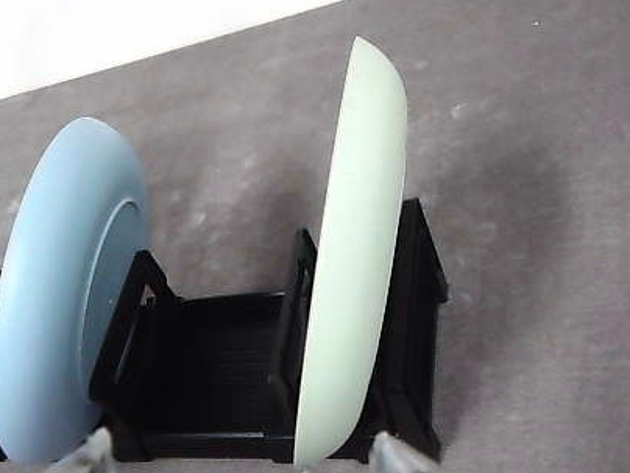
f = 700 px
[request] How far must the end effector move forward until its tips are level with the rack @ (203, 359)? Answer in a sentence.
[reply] The along-axis distance from the fingertips to the rack @ (203, 359) works out to 31.6 centimetres.
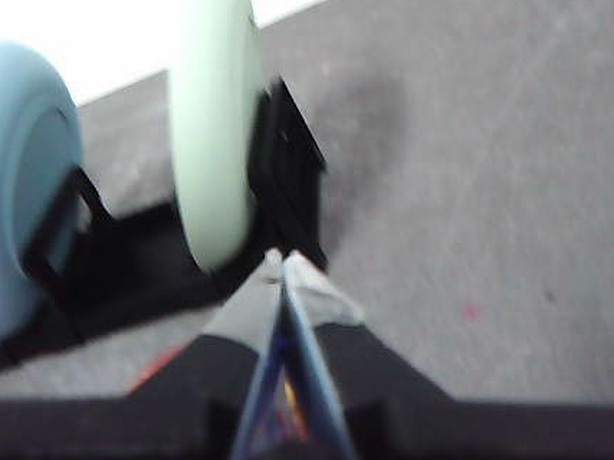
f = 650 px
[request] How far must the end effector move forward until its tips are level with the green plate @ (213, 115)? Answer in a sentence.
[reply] The along-axis distance from the fingertips to the green plate @ (213, 115) works out to 19.0 centimetres.
